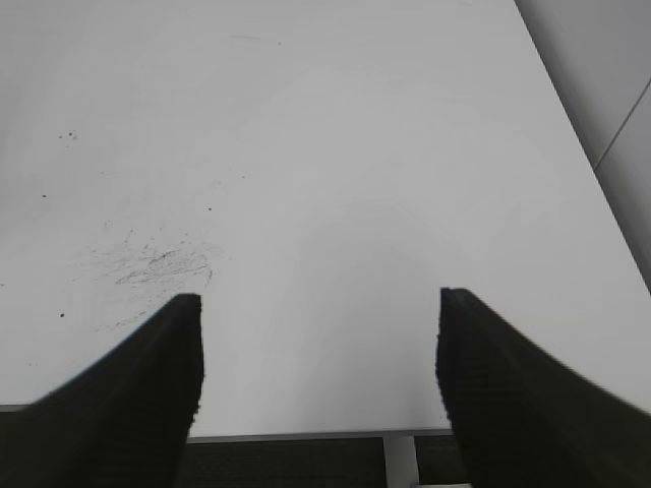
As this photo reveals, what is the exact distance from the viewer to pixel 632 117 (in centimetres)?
46.2

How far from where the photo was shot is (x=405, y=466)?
105.1 centimetres

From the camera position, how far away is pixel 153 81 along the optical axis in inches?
21.15

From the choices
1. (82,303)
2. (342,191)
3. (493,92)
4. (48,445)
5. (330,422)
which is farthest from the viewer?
(493,92)

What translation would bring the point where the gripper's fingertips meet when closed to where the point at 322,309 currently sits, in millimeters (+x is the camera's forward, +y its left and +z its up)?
(262, 3, -39)

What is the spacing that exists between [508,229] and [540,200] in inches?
1.88

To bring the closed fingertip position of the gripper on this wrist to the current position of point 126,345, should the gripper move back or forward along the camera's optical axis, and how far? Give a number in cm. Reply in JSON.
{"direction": "back", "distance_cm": 2.9}

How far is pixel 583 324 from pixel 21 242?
0.45 metres

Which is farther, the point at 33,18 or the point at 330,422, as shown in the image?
the point at 33,18

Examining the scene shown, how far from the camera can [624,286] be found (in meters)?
0.40

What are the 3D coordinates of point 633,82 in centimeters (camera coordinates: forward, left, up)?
(46.0, -27.9, 13.0)

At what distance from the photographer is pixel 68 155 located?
18.63 inches

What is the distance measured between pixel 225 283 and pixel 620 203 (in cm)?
37.3

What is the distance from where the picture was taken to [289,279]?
398 mm

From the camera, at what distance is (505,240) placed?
16.65 inches

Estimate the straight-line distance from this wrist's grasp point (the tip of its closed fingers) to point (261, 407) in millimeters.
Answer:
244

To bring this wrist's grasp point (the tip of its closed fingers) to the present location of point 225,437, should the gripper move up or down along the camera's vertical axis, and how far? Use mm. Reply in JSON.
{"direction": "down", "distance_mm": 115}

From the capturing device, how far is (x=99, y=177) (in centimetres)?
45.8

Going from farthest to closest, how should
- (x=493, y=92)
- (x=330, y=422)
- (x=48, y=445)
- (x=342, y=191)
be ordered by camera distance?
(x=493, y=92)
(x=342, y=191)
(x=330, y=422)
(x=48, y=445)

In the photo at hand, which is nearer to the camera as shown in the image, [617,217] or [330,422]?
[330,422]

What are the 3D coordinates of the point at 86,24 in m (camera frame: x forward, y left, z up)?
(0.594, 0.284, 0.237)

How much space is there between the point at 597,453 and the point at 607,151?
50.9 cm

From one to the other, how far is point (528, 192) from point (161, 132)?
0.35 meters

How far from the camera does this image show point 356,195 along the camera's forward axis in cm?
44.9

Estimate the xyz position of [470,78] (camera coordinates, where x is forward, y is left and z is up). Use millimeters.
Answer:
(548, -156, 160)

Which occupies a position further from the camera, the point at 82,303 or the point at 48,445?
the point at 82,303

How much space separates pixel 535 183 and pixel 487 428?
409 millimetres
